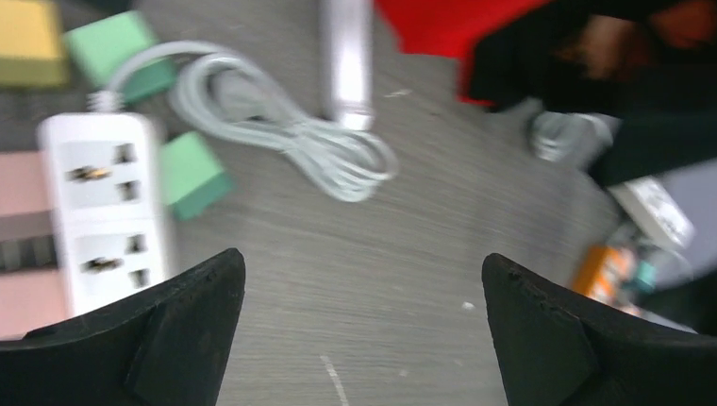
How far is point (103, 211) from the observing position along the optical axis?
0.728 feet

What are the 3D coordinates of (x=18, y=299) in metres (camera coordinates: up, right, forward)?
(-0.050, -0.176, 0.212)

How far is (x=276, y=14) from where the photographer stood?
12.56 inches

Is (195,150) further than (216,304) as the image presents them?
Yes

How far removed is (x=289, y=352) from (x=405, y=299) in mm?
125

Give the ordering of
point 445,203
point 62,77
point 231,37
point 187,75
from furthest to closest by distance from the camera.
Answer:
point 445,203, point 231,37, point 187,75, point 62,77

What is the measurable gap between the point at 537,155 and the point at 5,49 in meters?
0.510

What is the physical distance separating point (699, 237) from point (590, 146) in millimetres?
333

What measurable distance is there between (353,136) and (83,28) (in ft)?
0.640

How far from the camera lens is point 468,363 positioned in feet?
1.480

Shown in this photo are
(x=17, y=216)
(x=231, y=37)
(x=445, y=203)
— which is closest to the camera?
(x=17, y=216)

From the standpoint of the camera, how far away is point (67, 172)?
21.6cm

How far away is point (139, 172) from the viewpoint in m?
0.234

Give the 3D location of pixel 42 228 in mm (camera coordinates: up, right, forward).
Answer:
(-14, -168, 219)

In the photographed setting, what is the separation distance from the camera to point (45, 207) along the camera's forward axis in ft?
0.721

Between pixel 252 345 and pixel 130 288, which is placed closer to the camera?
pixel 130 288

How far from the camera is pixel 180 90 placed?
0.278 metres

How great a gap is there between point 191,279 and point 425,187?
0.322 m

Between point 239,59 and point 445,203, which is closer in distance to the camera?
point 239,59

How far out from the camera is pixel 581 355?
0.253ft

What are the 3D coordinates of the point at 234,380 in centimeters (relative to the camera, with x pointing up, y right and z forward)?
(-13.4, -9.3, 30.6)

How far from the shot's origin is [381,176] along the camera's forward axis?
377 millimetres

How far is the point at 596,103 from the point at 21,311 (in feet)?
1.640
